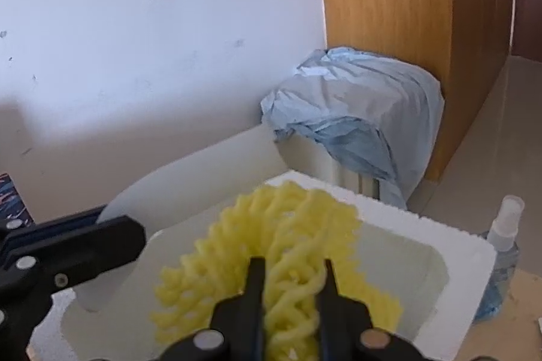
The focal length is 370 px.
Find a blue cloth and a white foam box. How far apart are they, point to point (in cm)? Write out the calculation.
Blue cloth: pixel (373, 109), depth ≈ 116.5 cm
White foam box: pixel (436, 268), depth ≈ 16.0 cm
Gap in the image plane ≈ 33.0 cm
Depth gap = 116.5 - 16.0 = 100.5 cm
Total distance = sqrt(gap in the image plane^2 + depth gap^2) = sqrt(33.0^2 + 100.5^2) = 105.8 cm
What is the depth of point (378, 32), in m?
1.425
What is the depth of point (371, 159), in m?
1.176
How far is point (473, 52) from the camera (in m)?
1.623
